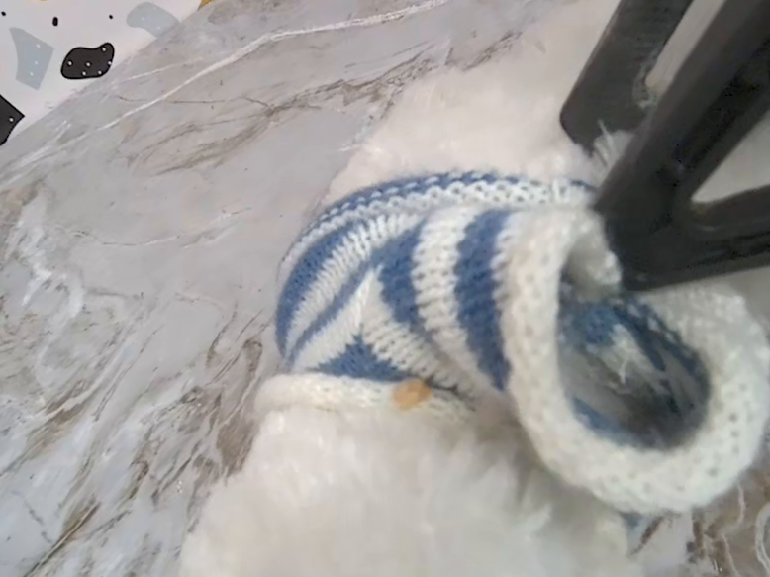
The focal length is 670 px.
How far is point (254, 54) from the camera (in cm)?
50.5
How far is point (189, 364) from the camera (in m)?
0.332
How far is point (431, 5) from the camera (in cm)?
46.9
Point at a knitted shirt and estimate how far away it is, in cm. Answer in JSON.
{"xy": [452, 299], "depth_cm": 9.4}
